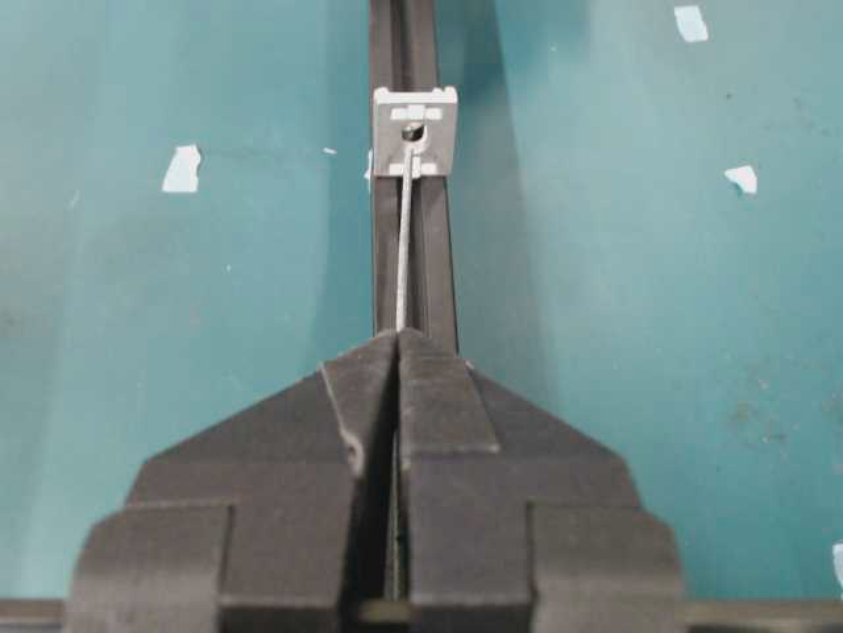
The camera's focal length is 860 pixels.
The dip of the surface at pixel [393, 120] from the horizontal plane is 89 degrees.
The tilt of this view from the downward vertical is 31 degrees.
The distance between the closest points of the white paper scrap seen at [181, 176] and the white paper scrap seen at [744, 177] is 7 inches.
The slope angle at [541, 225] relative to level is 0 degrees.
